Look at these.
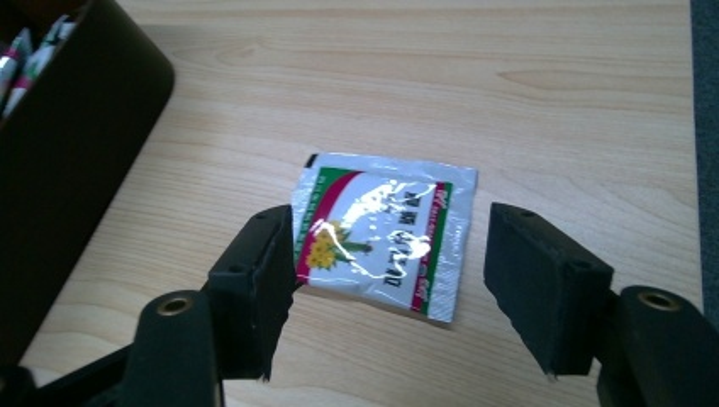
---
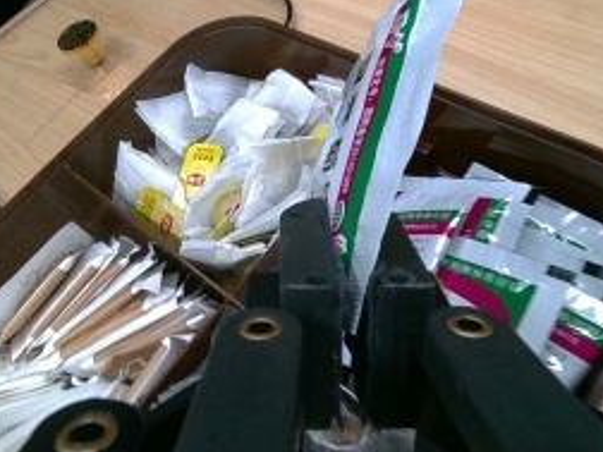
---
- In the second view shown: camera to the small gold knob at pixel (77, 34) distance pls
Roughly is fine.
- about 37 cm
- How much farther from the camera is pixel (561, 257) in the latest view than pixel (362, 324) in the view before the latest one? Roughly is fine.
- 5 cm
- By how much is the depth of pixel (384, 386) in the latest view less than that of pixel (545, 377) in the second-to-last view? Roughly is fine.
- 5 cm
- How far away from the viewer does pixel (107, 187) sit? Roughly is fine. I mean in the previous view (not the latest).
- about 21 cm
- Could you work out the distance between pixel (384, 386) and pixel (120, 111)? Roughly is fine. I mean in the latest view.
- about 24 cm
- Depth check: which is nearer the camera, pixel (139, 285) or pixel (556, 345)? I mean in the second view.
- pixel (556, 345)
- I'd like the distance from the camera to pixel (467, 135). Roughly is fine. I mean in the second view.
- about 24 cm
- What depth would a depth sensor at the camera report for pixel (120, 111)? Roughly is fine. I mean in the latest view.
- about 27 cm
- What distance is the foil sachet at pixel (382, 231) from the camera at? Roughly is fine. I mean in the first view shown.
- about 16 cm
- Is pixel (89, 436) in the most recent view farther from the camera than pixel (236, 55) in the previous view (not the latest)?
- no
